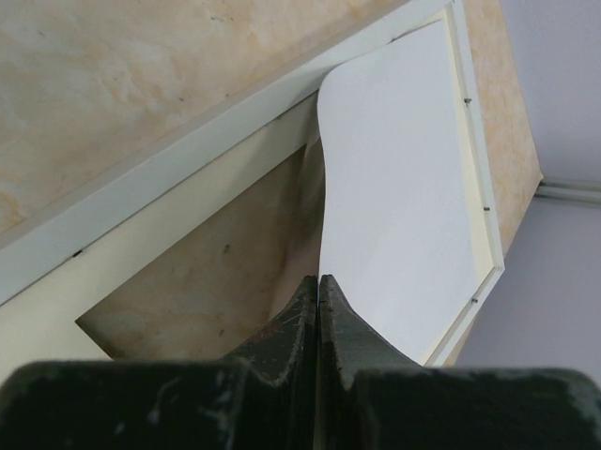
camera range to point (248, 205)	0.267 m.
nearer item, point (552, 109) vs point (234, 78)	Point (234, 78).
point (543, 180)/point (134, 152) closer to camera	Point (134, 152).
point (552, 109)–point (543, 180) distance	0.152 m.
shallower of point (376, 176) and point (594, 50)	Point (376, 176).
